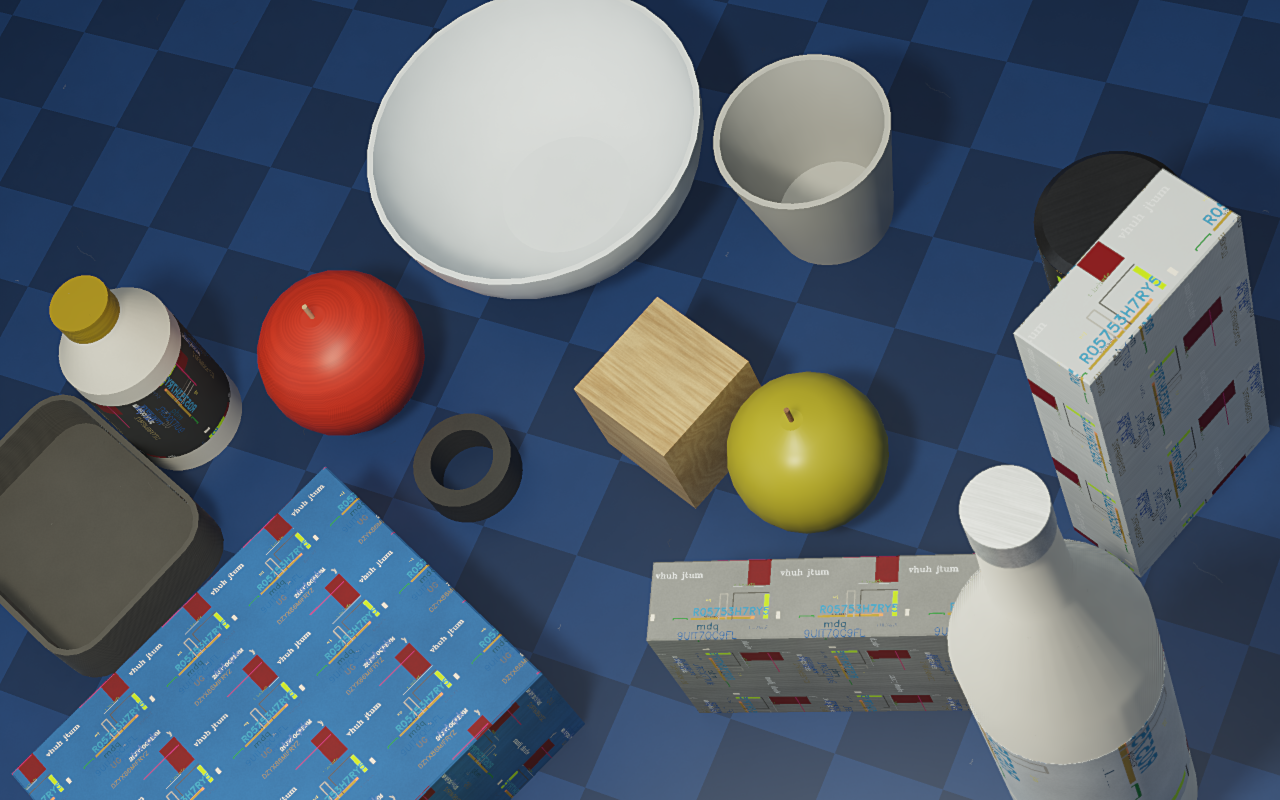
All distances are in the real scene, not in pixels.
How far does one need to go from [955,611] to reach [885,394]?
11.00 inches

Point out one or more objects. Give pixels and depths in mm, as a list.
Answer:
- box (1149, 370): 1018 mm

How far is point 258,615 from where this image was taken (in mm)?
1183

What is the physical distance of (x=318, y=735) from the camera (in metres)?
1.147

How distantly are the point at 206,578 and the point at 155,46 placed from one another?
33.4cm

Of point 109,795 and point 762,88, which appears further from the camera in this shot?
point 762,88

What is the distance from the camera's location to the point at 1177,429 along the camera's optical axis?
1076 millimetres

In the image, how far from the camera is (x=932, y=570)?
1075 millimetres

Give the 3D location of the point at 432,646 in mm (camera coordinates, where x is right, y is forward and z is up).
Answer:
(-92, 1152, -110)

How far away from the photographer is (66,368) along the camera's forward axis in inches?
48.97

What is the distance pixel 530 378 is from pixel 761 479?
0.563 ft

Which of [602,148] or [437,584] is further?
[602,148]

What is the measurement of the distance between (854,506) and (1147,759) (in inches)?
8.57

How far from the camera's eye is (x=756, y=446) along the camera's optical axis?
115.6cm

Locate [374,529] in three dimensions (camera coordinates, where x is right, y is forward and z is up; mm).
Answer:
(-122, 1187, -59)

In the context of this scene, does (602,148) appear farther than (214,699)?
Yes

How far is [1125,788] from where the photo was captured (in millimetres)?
999

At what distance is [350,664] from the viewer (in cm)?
115.9
